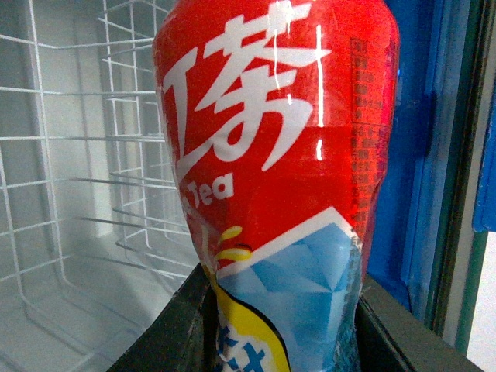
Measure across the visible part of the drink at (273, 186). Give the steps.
Actual size ≈ 4.5 cm
Edges: (178, 186), (379, 186)
Size in the image = 379 - 178 = 201 px
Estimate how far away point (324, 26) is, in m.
0.061
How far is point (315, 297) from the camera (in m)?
0.064
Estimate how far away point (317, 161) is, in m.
0.062
